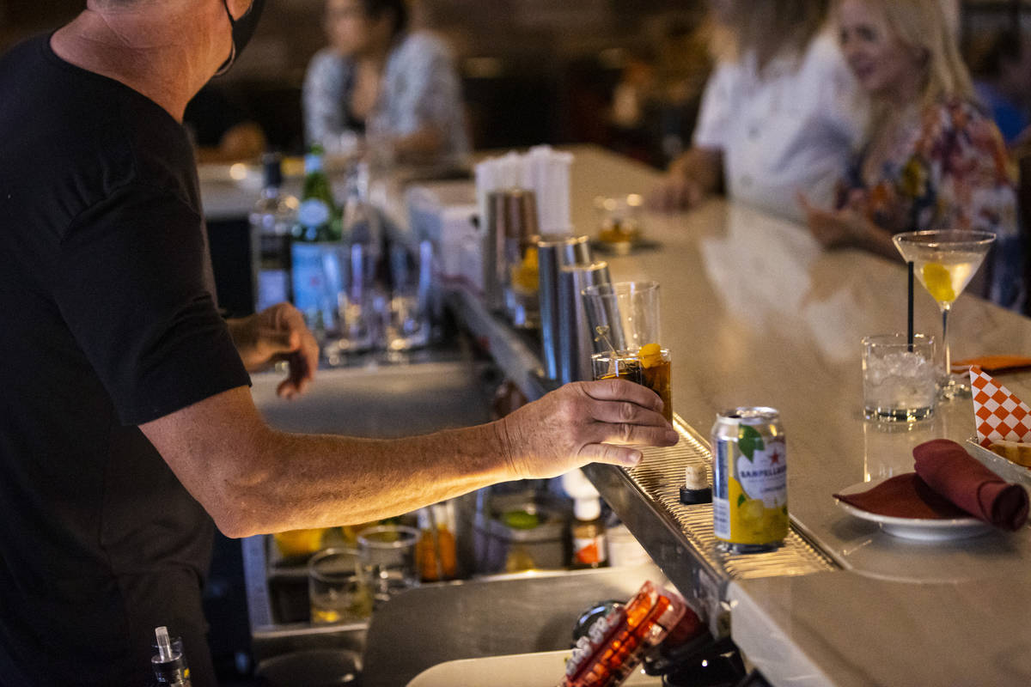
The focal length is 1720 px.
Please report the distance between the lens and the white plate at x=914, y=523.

The estimated depth of the white plate at x=914, y=523 from the camera is 1.38 m.

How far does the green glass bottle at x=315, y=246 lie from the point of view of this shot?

The picture puts the green glass bottle at x=315, y=246 at a depth of 2.71 m.

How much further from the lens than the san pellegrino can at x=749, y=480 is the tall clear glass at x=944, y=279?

The tall clear glass at x=944, y=279 is farther from the camera than the san pellegrino can at x=749, y=480 by 0.40 m.

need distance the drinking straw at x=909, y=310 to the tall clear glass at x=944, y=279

Going straight from the drinking straw at x=909, y=310 to the tall clear glass at x=944, y=279 covers 0.05 m.

